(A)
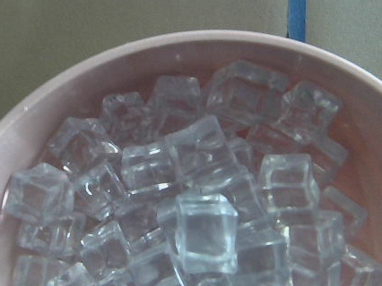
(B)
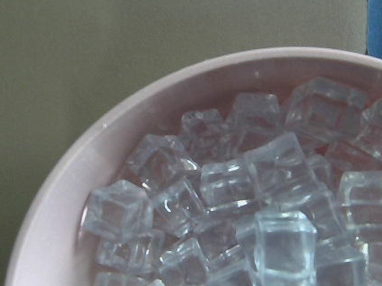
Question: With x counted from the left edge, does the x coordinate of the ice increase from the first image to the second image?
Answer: yes

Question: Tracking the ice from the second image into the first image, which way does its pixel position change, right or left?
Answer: left

